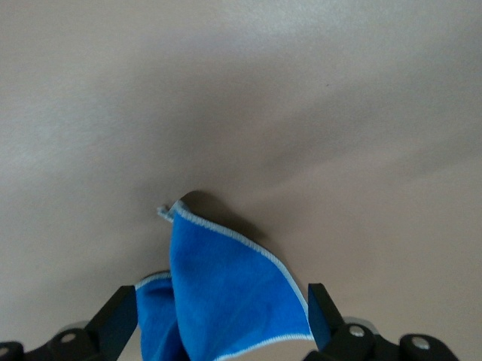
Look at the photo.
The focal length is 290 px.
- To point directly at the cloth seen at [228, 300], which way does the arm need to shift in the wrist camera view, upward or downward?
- Down
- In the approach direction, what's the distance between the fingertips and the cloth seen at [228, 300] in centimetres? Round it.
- ~6 centimetres
